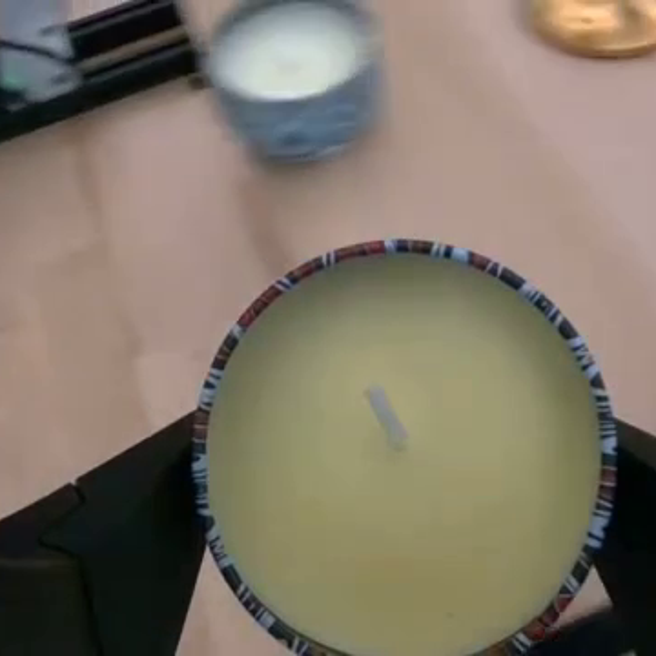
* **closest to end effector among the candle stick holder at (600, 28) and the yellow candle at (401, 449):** yellow candle
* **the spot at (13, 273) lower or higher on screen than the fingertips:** higher
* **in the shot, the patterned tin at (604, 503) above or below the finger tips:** below
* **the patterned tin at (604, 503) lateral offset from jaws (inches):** right 1.0
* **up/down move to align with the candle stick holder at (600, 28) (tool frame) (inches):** up 3.4
